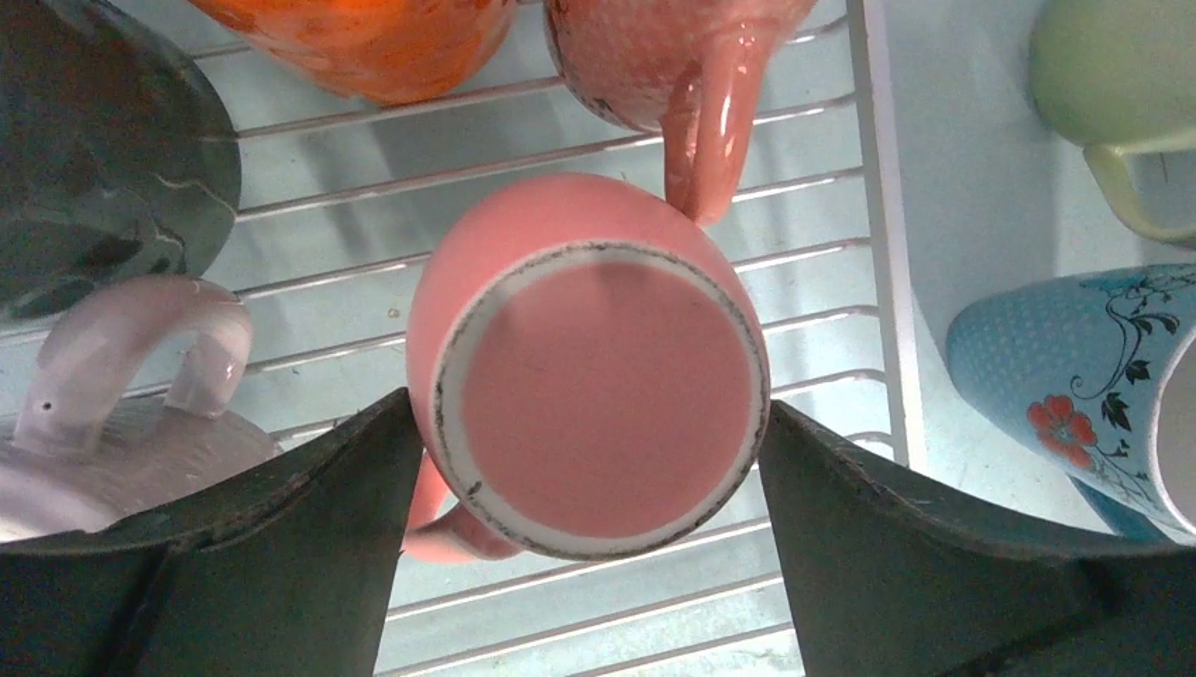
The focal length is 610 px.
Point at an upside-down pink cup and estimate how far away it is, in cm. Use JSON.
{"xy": [600, 395], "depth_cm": 12.0}
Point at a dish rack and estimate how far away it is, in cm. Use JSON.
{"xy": [875, 213], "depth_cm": 19.2}
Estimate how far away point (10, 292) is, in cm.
12.1
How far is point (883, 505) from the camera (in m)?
0.083
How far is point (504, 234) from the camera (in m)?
0.121
